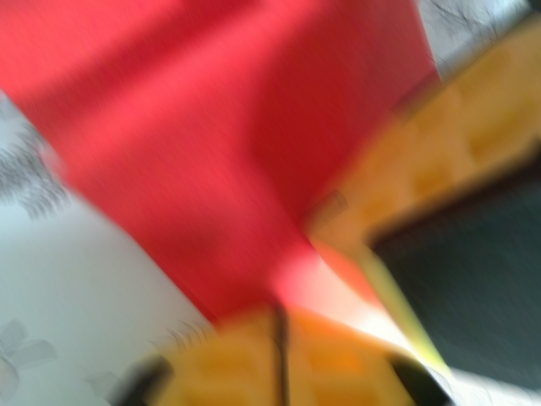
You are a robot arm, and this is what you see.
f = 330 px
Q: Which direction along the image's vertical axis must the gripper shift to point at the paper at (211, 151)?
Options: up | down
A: up
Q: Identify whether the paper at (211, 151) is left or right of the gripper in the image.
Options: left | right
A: left
